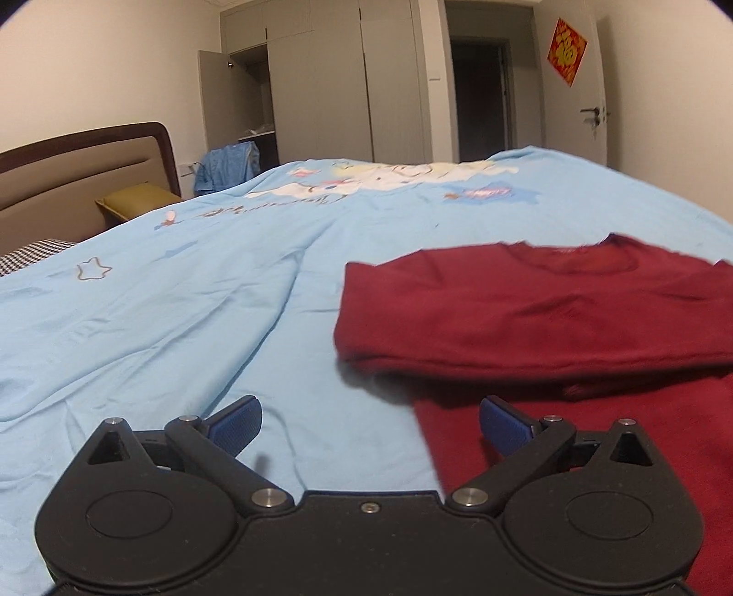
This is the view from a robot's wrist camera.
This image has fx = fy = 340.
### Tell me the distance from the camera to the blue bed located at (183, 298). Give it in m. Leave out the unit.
0.316

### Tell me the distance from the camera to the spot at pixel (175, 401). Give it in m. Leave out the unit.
0.172

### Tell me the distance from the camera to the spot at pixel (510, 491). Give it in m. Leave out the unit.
0.062

